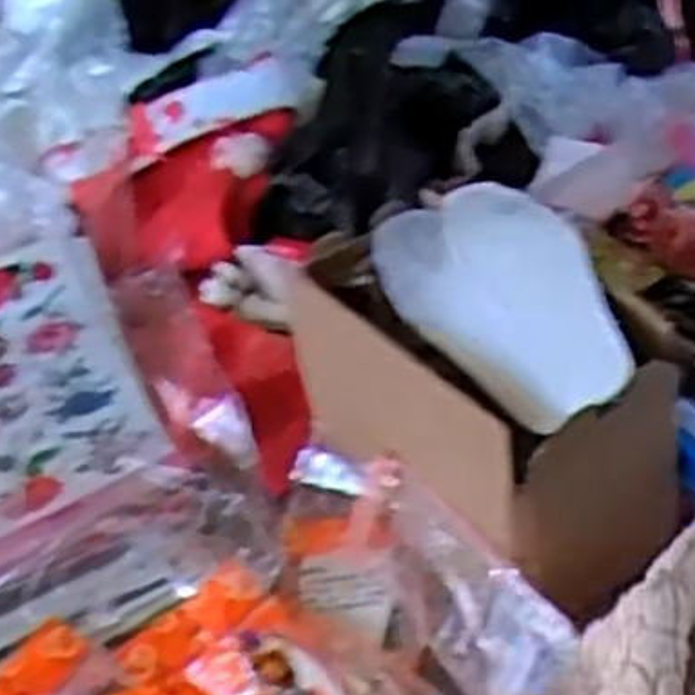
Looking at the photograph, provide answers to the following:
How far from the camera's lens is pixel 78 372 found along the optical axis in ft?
2.924

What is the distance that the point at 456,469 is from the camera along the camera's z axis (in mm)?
673

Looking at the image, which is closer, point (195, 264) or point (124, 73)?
point (195, 264)

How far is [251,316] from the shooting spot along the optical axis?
3.174ft

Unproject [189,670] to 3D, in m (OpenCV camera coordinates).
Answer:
(-0.088, 0.180, 0.732)

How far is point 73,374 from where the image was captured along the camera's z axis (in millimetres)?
892

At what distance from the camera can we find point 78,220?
3.267ft

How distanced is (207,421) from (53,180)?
301 millimetres

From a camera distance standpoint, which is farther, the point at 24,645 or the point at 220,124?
the point at 220,124

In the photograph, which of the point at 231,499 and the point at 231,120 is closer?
the point at 231,499

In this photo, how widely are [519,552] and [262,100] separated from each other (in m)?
0.482

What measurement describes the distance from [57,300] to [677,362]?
48.2 centimetres

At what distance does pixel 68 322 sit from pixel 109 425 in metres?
0.120

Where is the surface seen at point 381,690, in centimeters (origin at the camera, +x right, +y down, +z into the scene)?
(1.9, 18.6, 70.9)

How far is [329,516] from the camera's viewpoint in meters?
0.796

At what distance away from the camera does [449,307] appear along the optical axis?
699 mm

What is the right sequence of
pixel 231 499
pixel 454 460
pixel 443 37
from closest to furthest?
pixel 454 460, pixel 231 499, pixel 443 37

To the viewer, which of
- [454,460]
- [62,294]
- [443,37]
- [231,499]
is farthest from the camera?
[443,37]

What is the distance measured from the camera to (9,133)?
1120 mm

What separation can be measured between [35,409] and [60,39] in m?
0.384

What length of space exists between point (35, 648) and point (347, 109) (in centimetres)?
43.9

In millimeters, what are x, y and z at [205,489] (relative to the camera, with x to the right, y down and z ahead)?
(-83, 82, 756)

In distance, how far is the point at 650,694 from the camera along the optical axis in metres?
0.255
